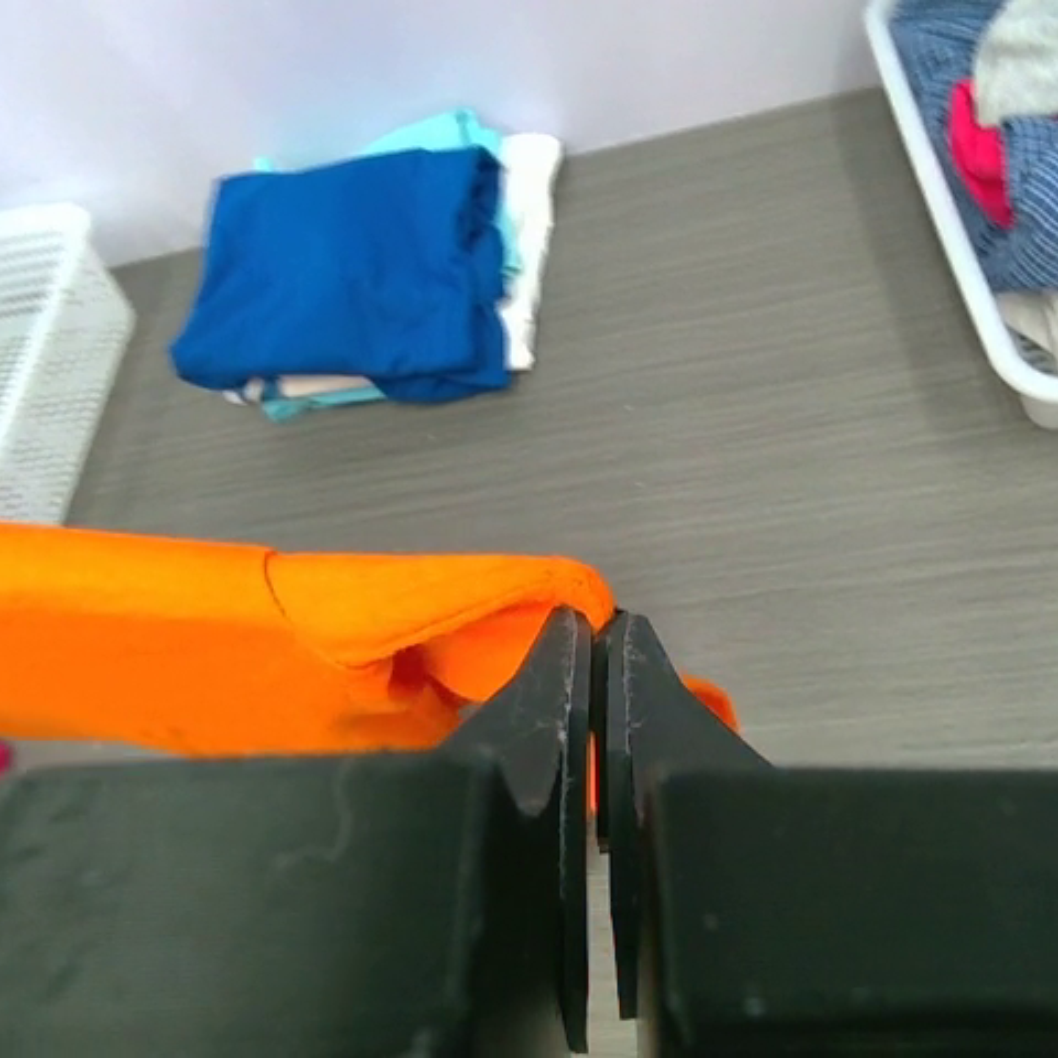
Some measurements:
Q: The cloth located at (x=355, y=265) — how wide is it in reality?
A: 220 millimetres
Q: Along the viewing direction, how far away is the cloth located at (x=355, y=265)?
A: 613 millimetres
